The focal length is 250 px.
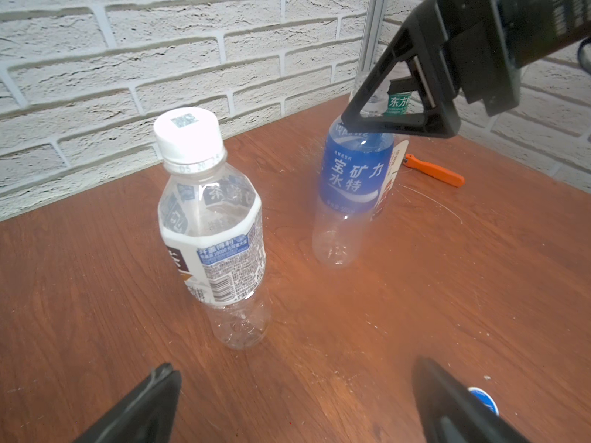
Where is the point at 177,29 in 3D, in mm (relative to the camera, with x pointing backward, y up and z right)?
(-428, 300, -196)

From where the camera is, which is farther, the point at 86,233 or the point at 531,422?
the point at 86,233

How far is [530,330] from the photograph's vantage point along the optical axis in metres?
0.28

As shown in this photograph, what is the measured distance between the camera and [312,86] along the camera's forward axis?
0.67m

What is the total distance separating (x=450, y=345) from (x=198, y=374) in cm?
26.5

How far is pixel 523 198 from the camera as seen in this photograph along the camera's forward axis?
428 millimetres

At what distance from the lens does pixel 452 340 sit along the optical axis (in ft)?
0.88

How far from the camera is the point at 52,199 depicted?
437 millimetres

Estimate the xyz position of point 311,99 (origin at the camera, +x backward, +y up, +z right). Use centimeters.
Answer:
(-69.0, 31.2, 4.4)

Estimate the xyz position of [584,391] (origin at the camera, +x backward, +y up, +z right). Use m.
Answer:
(-0.238, -0.159, 0.289)

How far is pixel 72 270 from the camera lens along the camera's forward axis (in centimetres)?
32.4

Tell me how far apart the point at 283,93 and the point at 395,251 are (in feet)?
1.53

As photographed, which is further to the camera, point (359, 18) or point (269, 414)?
point (359, 18)

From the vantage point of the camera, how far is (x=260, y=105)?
0.60 metres

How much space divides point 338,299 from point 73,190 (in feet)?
1.60

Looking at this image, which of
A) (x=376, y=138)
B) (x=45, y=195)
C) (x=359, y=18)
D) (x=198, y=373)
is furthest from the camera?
(x=359, y=18)

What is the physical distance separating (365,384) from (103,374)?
10.25 inches

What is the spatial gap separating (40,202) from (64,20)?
0.874ft

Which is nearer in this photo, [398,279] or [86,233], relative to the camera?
[398,279]

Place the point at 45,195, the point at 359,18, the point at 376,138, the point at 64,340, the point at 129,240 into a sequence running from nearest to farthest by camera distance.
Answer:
the point at 376,138
the point at 64,340
the point at 129,240
the point at 45,195
the point at 359,18

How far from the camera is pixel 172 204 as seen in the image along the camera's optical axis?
14.2 centimetres

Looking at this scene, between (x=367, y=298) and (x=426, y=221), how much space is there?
6.81 inches

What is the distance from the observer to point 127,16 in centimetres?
38.1
